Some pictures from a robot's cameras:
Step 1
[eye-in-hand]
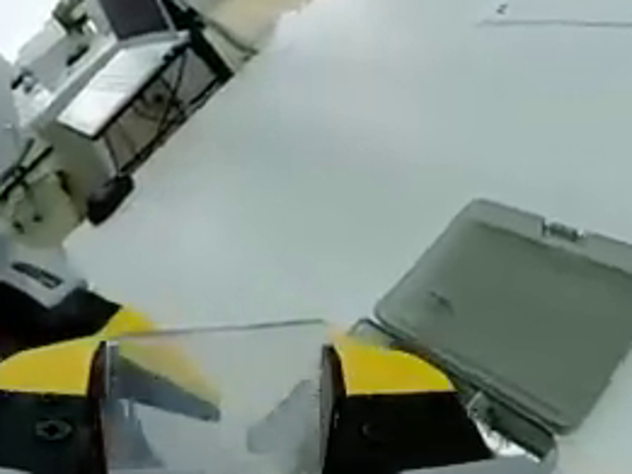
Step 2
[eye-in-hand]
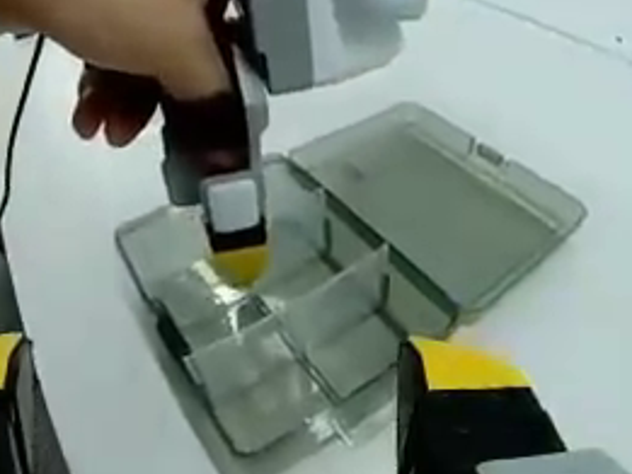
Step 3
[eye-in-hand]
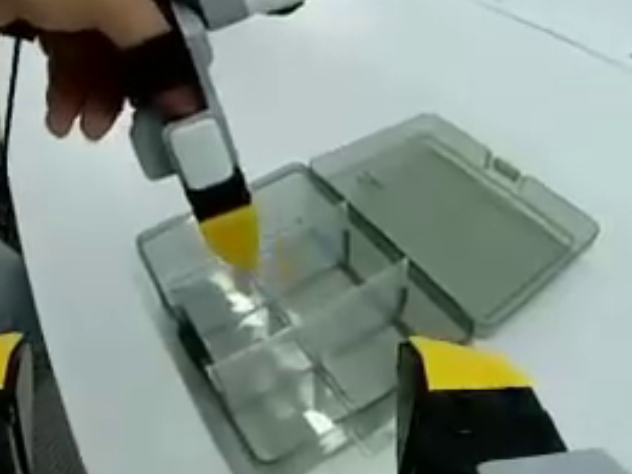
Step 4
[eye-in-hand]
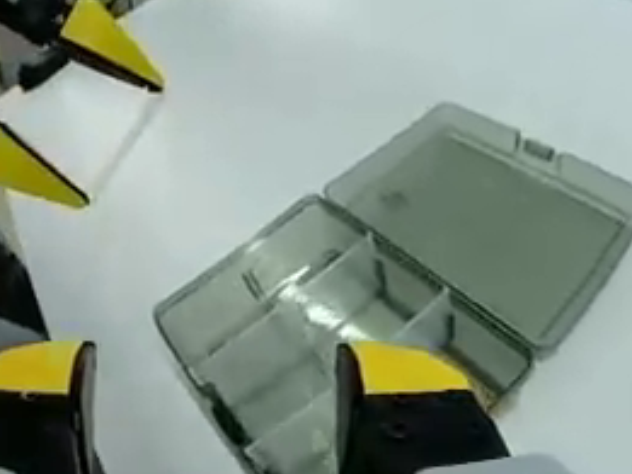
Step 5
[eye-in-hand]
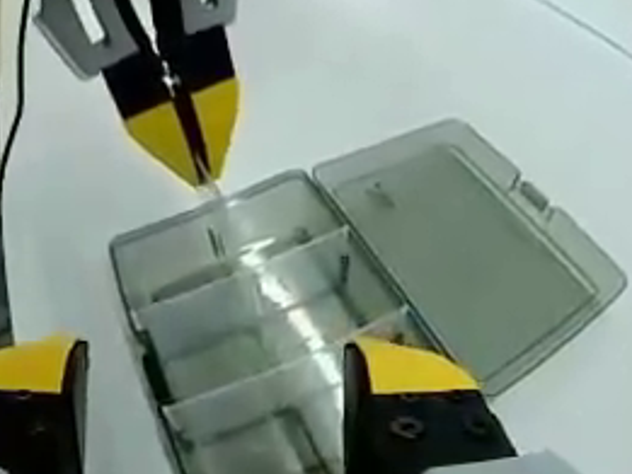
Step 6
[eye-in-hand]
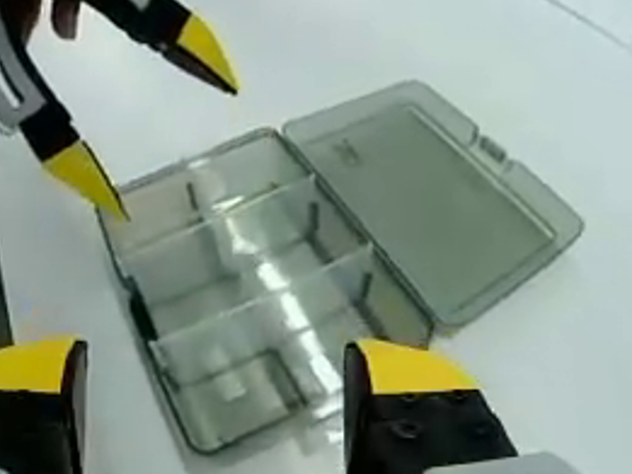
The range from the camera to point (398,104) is 35 cm.
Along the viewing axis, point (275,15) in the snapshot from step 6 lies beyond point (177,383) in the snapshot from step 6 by 22 cm.
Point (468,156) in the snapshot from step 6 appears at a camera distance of 33 cm.
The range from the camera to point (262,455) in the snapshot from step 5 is 23 cm.
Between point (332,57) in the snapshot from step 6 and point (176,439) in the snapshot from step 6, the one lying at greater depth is point (332,57) in the snapshot from step 6.
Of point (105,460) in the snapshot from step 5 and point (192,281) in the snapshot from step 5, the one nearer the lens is point (105,460) in the snapshot from step 5.
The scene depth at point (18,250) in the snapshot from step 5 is 31 cm.
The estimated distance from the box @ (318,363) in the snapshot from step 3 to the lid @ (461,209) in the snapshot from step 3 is 13 cm.
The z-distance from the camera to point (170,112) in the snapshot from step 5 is 18 cm.
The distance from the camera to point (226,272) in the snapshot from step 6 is 30 cm.
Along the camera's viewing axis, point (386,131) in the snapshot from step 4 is 39 cm out.
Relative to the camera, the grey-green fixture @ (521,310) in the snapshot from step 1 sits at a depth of 31 cm.
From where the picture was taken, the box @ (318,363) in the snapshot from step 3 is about 28 cm away.
